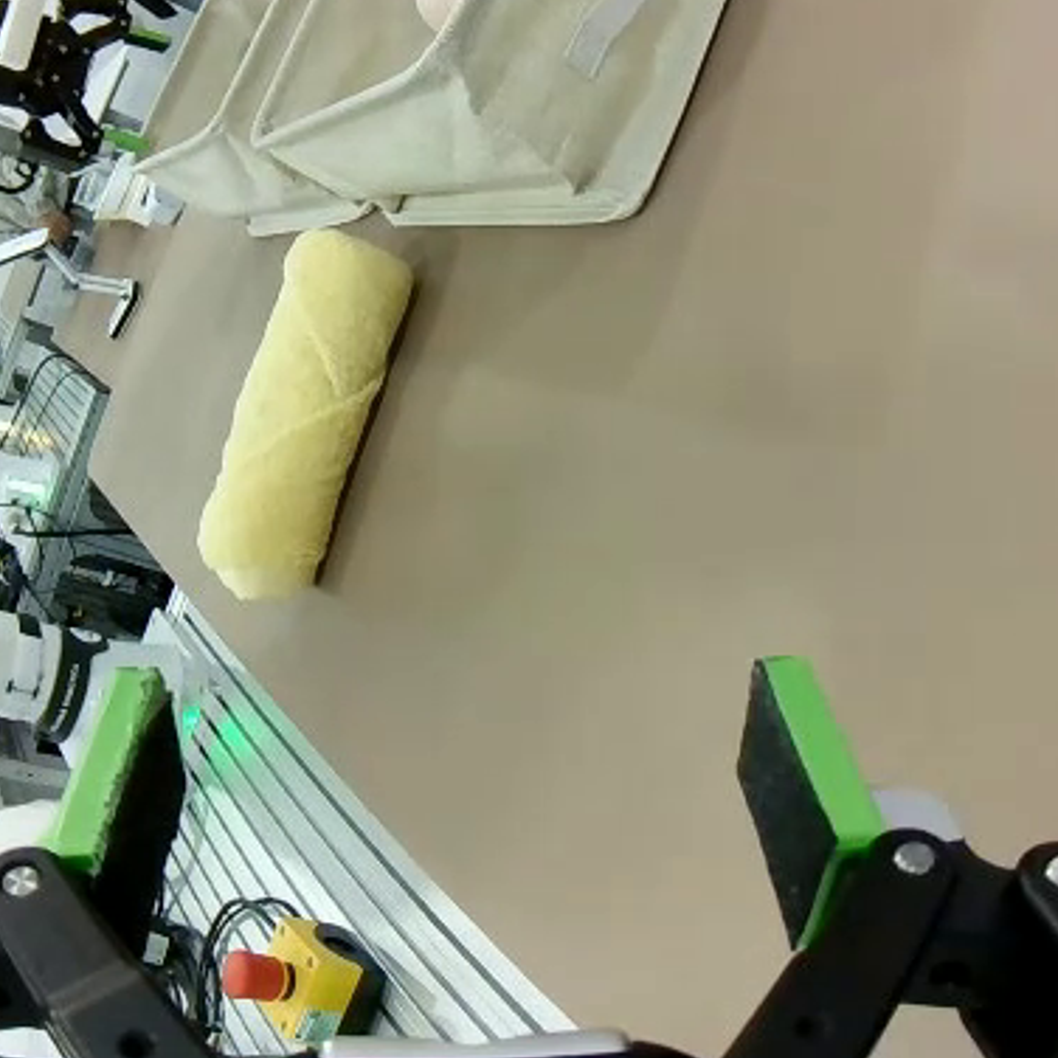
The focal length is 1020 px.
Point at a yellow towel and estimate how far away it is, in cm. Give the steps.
Position in the image: (322, 358)
Endpoints: (240, 597), (361, 240)
Apparent span = √((361 - 240)² + (597 - 240)²) = 377 px
Real span ≈ 22.3 cm
Distance from the camera = focal length × real span / apparent span = 1020 × 22.3 / 377 = 60.3 cm
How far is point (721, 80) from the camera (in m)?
0.460
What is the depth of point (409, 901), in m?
0.673
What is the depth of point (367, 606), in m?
0.559
